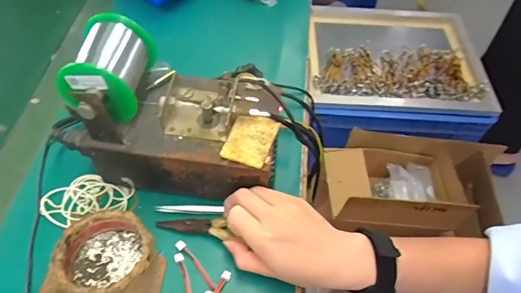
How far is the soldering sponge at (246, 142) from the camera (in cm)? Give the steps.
Opposite edges: (261, 116), (246, 166)
Physical span ~ 5.0 cm
Apparent span = sqrt((261 - 246)**2 + (166 - 116)**2) = 52 px
Focal length ~ 380 px
Distance = focal length * physical span / apparent span = 380 * 5.0 / 52 = 36.5 cm
